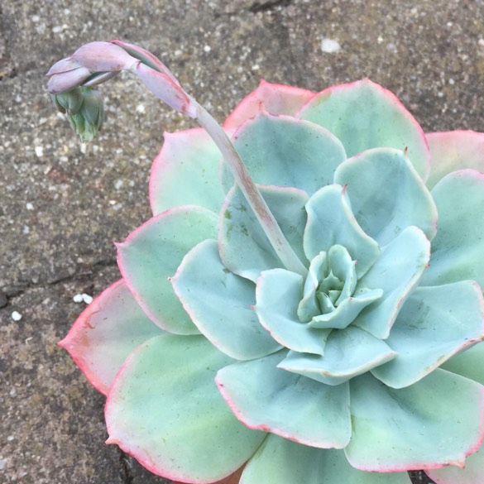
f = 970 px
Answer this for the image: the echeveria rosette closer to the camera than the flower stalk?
no
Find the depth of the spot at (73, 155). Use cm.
about 51.5 cm
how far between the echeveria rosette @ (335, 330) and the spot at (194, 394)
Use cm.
about 6.2 cm
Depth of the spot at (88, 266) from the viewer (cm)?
about 49.9 cm
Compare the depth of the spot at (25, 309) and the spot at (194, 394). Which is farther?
the spot at (25, 309)
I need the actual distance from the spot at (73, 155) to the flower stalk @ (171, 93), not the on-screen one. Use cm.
about 23.5 cm
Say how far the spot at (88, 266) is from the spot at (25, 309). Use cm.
about 3.8 cm
